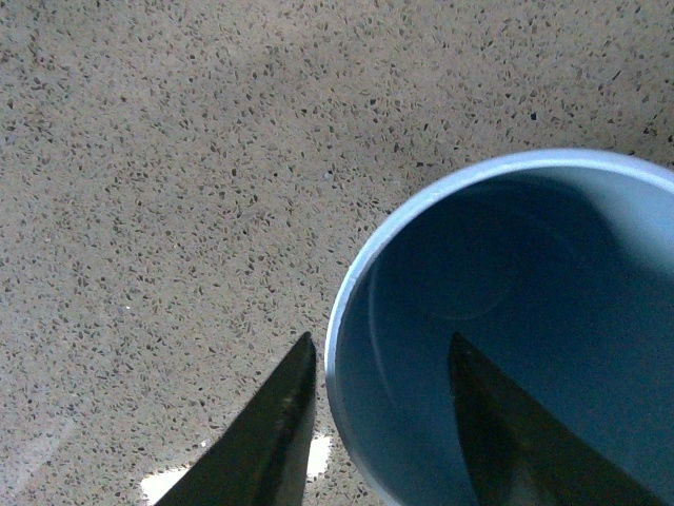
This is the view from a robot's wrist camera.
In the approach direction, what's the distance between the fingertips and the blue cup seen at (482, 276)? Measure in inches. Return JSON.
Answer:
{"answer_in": 2.7}
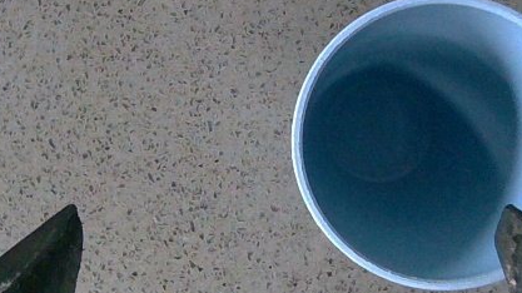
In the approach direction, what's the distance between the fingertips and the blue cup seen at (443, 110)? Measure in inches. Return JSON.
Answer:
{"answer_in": 4.8}
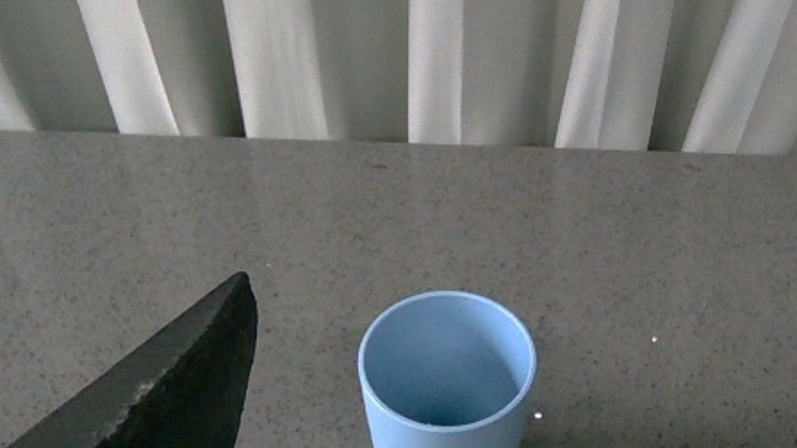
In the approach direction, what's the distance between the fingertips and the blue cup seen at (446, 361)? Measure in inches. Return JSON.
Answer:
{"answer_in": 7.5}
